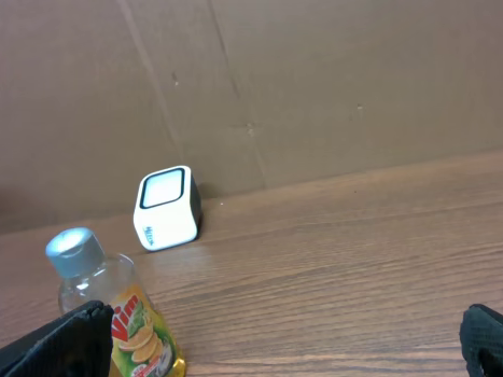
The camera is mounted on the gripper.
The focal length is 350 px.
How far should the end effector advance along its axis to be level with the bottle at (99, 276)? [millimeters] 135 mm
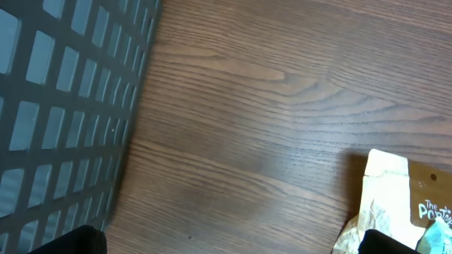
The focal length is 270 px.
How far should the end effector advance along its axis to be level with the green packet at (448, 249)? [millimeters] 101 mm
